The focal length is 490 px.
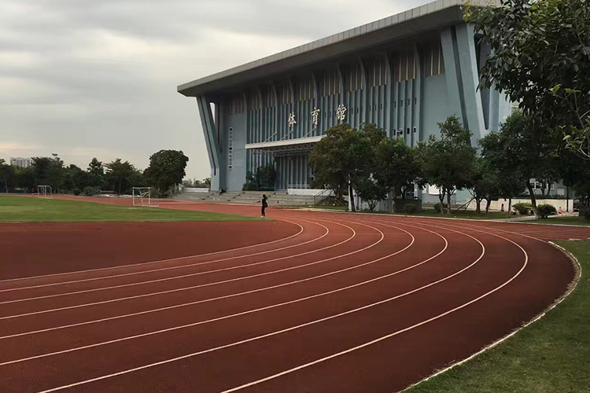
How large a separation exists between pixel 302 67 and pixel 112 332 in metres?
59.9

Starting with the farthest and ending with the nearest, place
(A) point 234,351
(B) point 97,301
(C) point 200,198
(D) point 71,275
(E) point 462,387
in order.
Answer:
(C) point 200,198 > (D) point 71,275 > (B) point 97,301 > (A) point 234,351 > (E) point 462,387

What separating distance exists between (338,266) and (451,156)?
23604mm

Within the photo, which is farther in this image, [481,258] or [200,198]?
[200,198]

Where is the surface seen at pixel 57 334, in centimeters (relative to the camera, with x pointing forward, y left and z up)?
(604, 292, -170)

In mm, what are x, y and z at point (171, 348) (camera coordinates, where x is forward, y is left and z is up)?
(5531, 1398, -1717)

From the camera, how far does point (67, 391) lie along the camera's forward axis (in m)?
4.37

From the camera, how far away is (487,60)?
6.67m

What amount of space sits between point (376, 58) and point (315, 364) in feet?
182

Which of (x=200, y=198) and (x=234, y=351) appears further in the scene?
(x=200, y=198)

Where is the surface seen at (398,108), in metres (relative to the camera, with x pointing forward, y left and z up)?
(54.34, -11.47, 9.72)

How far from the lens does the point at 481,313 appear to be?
721 cm

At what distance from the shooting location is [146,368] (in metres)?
4.92

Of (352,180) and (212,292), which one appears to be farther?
(352,180)

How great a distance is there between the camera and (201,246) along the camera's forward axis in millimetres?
15281

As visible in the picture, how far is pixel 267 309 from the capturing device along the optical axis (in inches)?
291

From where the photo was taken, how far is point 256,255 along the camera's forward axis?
524 inches

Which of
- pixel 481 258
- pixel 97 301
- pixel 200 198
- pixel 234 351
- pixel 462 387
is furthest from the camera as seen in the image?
pixel 200 198

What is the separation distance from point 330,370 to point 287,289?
156 inches

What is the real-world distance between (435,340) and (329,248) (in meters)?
9.05

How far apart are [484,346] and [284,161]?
6741 cm

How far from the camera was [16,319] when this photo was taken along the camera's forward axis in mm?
6762

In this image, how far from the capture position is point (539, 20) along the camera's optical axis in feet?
19.6
